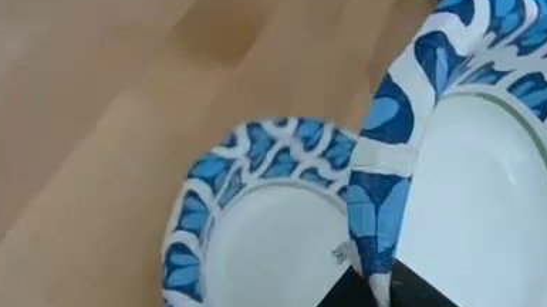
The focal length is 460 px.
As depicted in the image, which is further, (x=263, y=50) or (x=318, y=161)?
(x=263, y=50)

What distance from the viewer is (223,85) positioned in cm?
31.8

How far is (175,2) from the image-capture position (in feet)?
1.065

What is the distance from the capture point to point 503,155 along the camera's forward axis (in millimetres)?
154

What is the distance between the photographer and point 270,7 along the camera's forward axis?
37.2cm

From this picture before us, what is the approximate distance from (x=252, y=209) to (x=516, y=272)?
156 mm

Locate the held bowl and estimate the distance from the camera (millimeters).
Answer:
(509, 178), 155 millimeters

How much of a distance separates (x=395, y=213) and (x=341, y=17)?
354 millimetres

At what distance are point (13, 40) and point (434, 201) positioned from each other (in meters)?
0.230

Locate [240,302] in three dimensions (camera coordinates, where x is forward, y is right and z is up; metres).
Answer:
(0.249, -0.017, -0.081)

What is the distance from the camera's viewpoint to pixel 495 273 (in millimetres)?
146

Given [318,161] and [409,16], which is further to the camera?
[409,16]

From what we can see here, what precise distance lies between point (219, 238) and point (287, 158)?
61 millimetres

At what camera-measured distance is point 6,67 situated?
0.251 m

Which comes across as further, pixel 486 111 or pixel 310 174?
pixel 310 174

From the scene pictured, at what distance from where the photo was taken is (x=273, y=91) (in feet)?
1.111

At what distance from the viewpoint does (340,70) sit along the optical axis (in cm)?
38.8

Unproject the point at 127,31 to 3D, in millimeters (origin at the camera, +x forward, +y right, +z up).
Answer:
(296, -87, 72)
